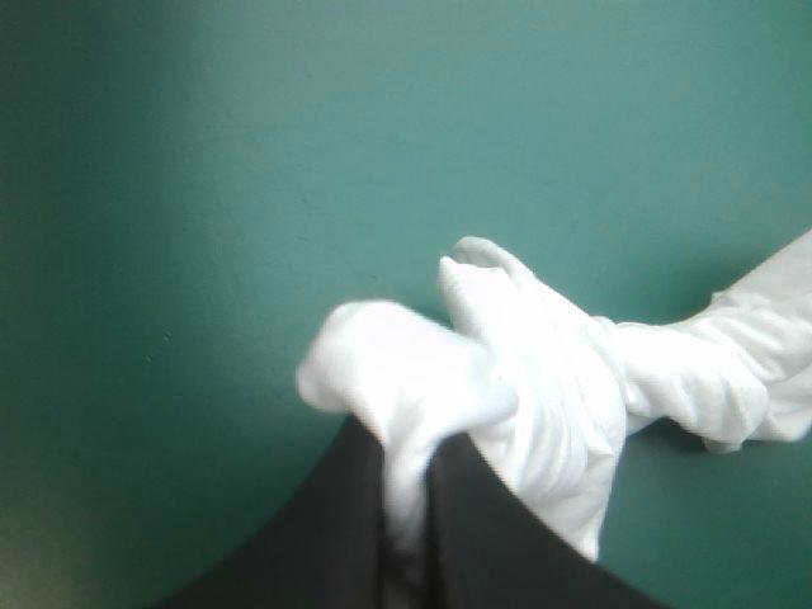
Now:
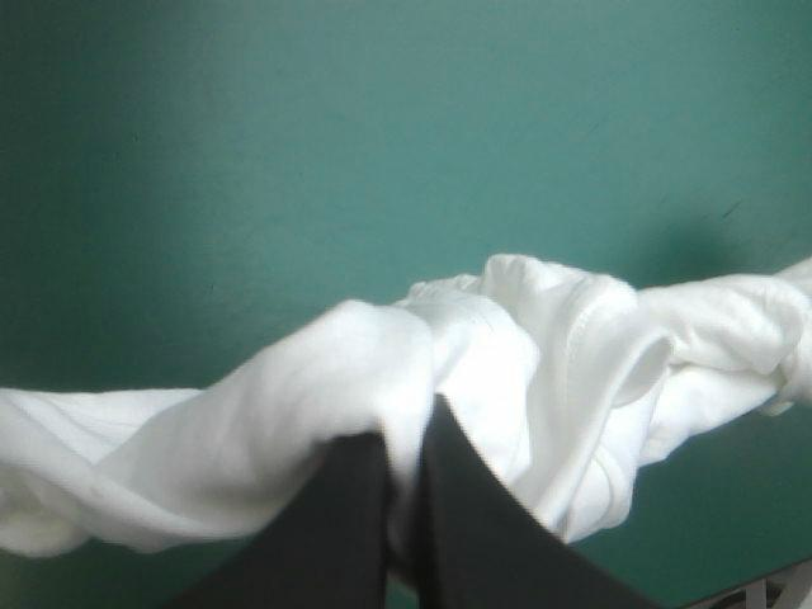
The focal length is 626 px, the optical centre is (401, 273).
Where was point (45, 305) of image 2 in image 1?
[98, 529]
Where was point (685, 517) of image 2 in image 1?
out of view
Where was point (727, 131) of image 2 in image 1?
[772, 215]
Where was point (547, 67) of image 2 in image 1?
[570, 184]
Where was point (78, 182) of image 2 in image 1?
[118, 394]
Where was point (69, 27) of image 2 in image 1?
[94, 237]
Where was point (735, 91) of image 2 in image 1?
[773, 171]
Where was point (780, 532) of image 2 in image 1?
out of view
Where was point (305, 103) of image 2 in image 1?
[330, 269]
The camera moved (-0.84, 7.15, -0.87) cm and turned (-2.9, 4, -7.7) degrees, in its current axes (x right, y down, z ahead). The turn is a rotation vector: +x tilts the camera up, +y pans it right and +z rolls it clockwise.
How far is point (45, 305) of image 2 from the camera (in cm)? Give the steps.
Same point in image 1: (98, 529)
Lens distortion: small
Without the rotation = (98, 529) rotated by (2.9, -4, 7.7) degrees = (18, 456)
Parallax in y = 456 - 305 = 151 px
Pixels from centre = 456 - 273 = 183 px
Depth = (focal length · move down - pixels from centre · move ahead) / parallax = (626 · 7.15 - 183 · (-0.87)) / 151 = (4475.9 - (-159.21)) / 151 = 4635.11 / 151 = 30.7 cm
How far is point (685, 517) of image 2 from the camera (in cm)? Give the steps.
Same point in image 1: out of view, so can't triangulate
Estimated depth ≈ 38.4 cm
